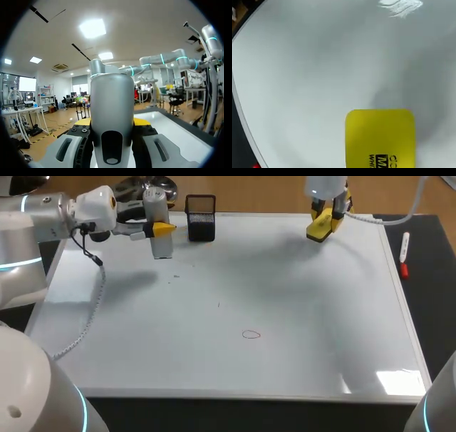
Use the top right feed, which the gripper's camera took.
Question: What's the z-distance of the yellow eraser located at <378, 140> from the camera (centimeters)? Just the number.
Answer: 9.3

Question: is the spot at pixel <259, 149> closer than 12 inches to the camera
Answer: yep

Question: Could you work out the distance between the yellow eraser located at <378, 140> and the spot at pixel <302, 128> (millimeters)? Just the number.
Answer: 134

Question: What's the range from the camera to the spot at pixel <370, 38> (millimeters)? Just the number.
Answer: 198

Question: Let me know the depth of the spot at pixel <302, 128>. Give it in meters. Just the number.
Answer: 0.197

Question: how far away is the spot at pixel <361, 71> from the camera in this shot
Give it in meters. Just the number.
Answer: 0.189

